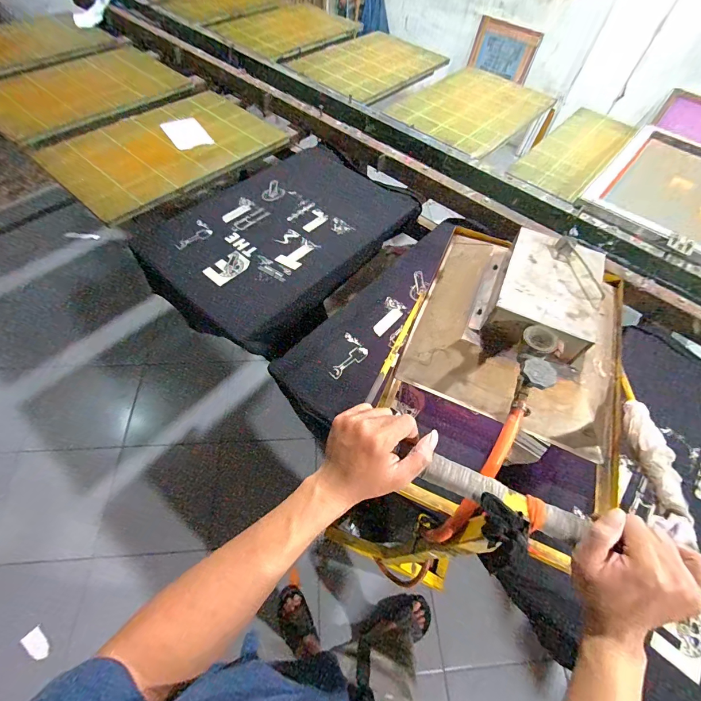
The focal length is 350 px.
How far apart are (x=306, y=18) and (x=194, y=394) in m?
1.877

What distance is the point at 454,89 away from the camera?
1340 mm

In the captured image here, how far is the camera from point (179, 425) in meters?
1.592

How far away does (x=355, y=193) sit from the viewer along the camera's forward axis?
100.7 cm

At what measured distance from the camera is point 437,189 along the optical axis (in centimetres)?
98.1

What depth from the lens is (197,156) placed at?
3.433 feet

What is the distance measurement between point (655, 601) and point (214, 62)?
73.15 inches

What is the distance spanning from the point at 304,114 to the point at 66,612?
1969mm

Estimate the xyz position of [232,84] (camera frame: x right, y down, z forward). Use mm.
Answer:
(-450, -1019, 1352)

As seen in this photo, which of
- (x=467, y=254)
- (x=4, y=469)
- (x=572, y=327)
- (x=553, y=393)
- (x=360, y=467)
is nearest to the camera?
(x=360, y=467)

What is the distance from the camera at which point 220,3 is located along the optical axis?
168.0cm

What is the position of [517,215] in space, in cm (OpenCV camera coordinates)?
(43.0, -34.6, 90.6)

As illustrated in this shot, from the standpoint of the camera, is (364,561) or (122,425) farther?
(122,425)

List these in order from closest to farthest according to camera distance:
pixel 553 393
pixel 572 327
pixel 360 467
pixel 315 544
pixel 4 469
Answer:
1. pixel 360 467
2. pixel 572 327
3. pixel 553 393
4. pixel 315 544
5. pixel 4 469

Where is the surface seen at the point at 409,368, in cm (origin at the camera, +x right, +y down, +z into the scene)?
(10.2, 3.1, 60.9)

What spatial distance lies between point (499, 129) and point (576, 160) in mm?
272

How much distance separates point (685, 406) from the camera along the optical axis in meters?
0.814

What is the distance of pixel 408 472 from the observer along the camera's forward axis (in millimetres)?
372

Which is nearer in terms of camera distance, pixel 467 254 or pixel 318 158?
pixel 467 254

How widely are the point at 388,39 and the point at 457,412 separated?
1685 mm

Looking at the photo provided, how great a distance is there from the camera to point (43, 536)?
1426 millimetres

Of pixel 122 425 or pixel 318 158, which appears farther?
pixel 122 425

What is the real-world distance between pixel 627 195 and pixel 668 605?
1203mm
